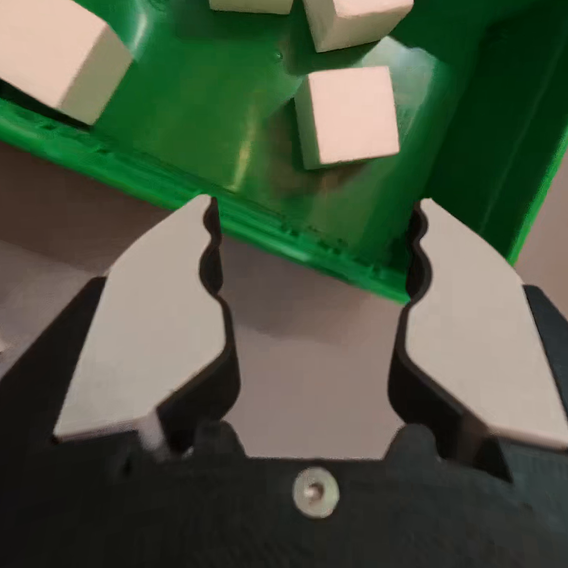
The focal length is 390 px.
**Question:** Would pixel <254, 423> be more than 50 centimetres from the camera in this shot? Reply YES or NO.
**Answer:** NO

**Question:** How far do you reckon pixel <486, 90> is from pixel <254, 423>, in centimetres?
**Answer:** ~27.5 centimetres

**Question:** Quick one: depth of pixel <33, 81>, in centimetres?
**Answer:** ~18.2 centimetres

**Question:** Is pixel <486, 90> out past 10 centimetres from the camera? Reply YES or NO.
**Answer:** YES

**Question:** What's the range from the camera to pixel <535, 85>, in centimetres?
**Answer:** ~19.0 centimetres

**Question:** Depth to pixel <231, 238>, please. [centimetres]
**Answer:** ~26.2 centimetres

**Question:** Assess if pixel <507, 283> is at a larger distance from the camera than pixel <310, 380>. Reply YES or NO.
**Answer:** NO

